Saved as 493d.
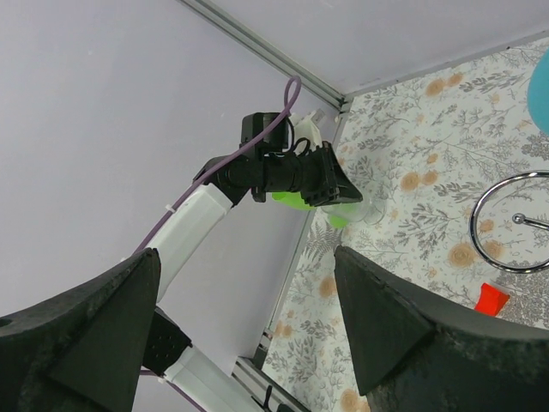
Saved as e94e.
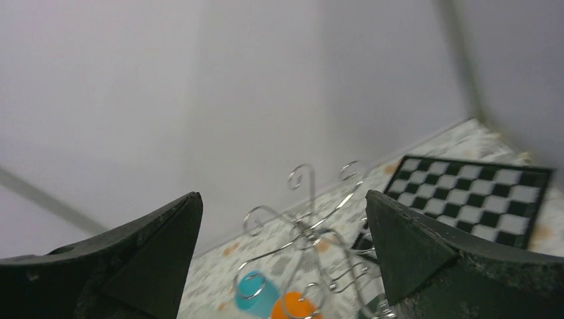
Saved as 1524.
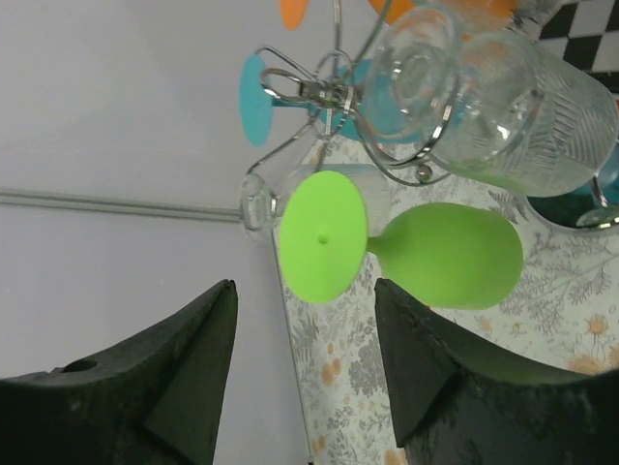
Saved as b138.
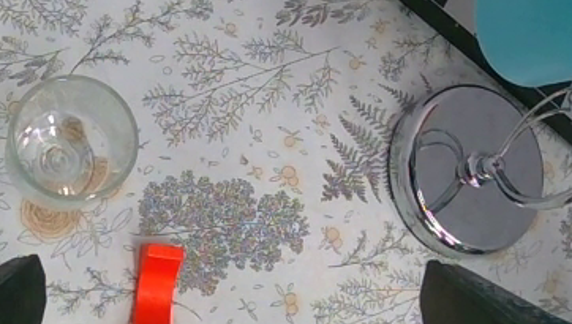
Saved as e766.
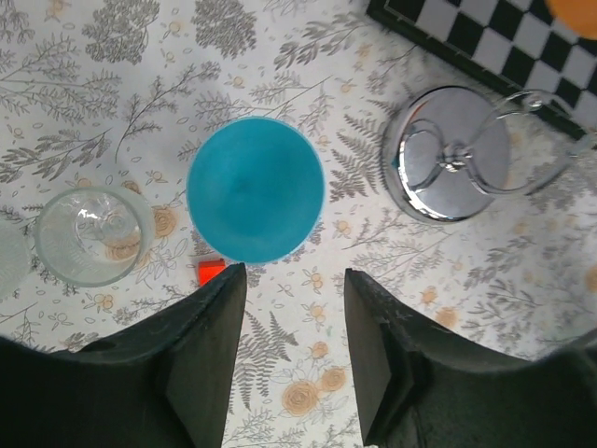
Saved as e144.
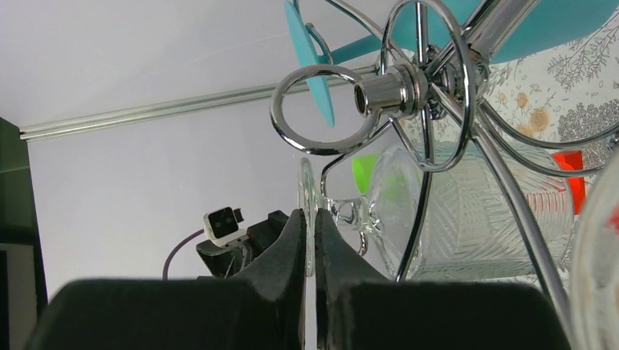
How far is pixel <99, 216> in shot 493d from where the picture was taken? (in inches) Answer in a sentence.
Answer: From where the picture was taken, pixel <99, 216> in shot 493d is about 29.1 in away.
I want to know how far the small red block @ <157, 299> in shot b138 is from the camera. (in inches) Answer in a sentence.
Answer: Judging by eye, the small red block @ <157, 299> in shot b138 is 17.9 in from the camera.
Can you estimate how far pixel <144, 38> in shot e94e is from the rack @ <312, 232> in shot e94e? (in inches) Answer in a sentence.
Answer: The estimated distance from pixel <144, 38> in shot e94e to the rack @ <312, 232> in shot e94e is 25.4 in.
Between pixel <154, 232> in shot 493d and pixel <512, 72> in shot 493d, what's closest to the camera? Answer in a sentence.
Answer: Checking pixel <154, 232> in shot 493d against pixel <512, 72> in shot 493d, the one with less depth is pixel <154, 232> in shot 493d.
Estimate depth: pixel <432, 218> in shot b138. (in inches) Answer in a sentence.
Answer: Relative to the camera, pixel <432, 218> in shot b138 sits at a depth of 21.7 in.
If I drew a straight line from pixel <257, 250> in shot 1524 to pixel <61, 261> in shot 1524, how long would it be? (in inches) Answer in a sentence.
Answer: The estimated distance from pixel <61, 261> in shot 1524 to pixel <257, 250> in shot 1524 is 18.8 in.
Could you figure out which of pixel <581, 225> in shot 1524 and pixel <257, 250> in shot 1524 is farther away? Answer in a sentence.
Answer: Comparing pixel <581, 225> in shot 1524 with pixel <257, 250> in shot 1524, the object at greater depth is pixel <257, 250> in shot 1524.
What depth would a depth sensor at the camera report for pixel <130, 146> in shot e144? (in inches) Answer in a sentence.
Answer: The z-distance from the camera to pixel <130, 146> in shot e144 is 35.9 in.
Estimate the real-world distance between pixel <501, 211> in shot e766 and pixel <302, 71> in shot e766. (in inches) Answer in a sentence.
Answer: Pixel <501, 211> in shot e766 and pixel <302, 71> in shot e766 are 10.9 in apart.
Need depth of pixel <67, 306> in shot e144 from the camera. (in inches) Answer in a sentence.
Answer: Pixel <67, 306> in shot e144 appears at a camera distance of 1.3 in.
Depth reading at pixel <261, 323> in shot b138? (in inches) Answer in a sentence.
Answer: The distance between the camera and pixel <261, 323> in shot b138 comes out to 19.6 in.
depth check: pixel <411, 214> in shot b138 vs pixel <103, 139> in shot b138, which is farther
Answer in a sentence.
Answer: Between pixel <411, 214> in shot b138 and pixel <103, 139> in shot b138, the greater distance from the camera belongs to pixel <411, 214> in shot b138.
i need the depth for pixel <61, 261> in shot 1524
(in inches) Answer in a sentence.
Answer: Looking through the camera, pixel <61, 261> in shot 1524 is about 36.1 in away.
